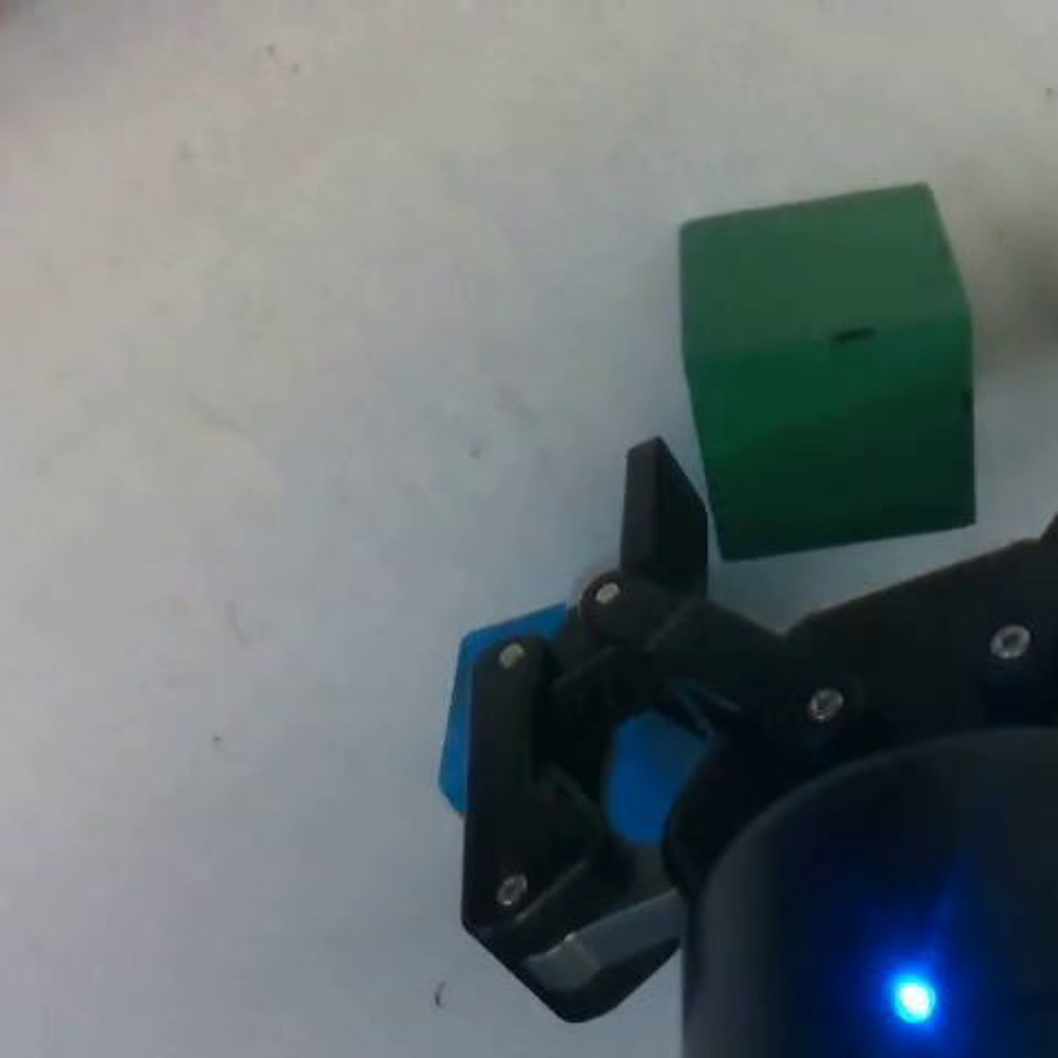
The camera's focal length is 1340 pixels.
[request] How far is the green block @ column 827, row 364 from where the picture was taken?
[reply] Estimated at 22.9cm.
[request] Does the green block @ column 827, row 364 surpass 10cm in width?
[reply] Nope.
